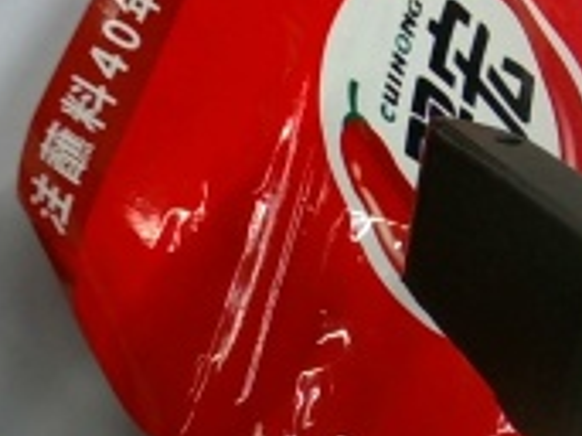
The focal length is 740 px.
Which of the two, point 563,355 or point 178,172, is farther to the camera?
point 178,172

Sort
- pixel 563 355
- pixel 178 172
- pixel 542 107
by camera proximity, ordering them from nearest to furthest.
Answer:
pixel 563 355 < pixel 178 172 < pixel 542 107

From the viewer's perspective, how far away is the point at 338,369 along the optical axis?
112 mm

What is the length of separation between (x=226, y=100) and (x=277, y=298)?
0.03 metres

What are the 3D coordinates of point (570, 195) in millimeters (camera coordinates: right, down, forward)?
(30, -3, 89)

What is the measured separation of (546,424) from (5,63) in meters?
0.09

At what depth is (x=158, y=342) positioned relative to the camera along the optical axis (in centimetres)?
9.7

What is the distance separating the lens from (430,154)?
4.20 inches

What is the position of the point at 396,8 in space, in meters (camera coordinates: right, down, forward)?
(0.019, -0.040, 0.146)

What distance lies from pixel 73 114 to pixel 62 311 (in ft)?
0.10

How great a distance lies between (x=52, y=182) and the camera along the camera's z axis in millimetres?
92

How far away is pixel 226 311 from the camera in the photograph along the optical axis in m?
0.10

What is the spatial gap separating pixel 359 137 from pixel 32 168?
2.33 inches

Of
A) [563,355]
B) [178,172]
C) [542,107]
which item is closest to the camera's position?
[563,355]

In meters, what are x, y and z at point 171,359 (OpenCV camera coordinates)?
(-0.016, 0.019, 0.097)

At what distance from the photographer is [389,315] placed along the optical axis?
0.395 ft

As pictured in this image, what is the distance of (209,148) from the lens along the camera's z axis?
0.362 feet

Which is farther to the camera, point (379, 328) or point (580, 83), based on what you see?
point (580, 83)

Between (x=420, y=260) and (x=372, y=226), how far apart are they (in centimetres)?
1.1

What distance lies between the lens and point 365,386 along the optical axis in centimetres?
11.4

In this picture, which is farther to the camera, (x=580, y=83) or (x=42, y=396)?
(x=580, y=83)

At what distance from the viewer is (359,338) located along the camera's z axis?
11.6cm
